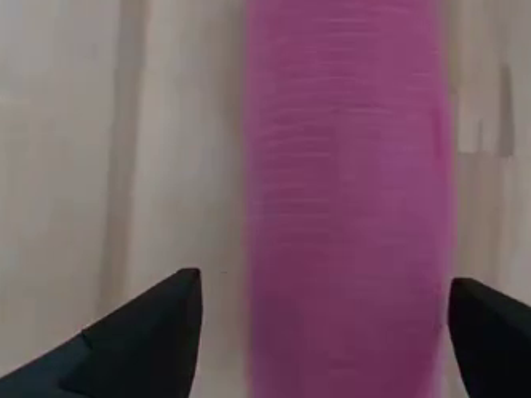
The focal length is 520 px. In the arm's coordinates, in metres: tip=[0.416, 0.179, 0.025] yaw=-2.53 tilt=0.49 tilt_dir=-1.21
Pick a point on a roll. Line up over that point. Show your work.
Roll: at (346, 173)
Spot straight below the gripper: (331, 293)
Error right in the picture: about 0.002 m
Error up in the picture: about 0.024 m
Picture right, in the arm's axes = (cos(yaw), sin(yaw)) = (cos(-2.53), sin(-2.53)) = (-0.819, -0.574)
Picture up, in the arm's axes = (-sin(yaw), cos(yaw)) = (0.574, -0.819)
Move = error right * picture right + error up * picture up = 0.002 * (-0.819, -0.574) + 0.024 * (0.574, -0.819) = (0.012, -0.021) m
Goal = tip + move = (0.416, 0.179) + (0.012, -0.021) = (0.428, 0.158) m
Distance to move = sqrt(0.012^2 + (-0.021)^2) = 0.024 m
Already lined up (within 0.02 m)? 0.024 >= 0.02, so no
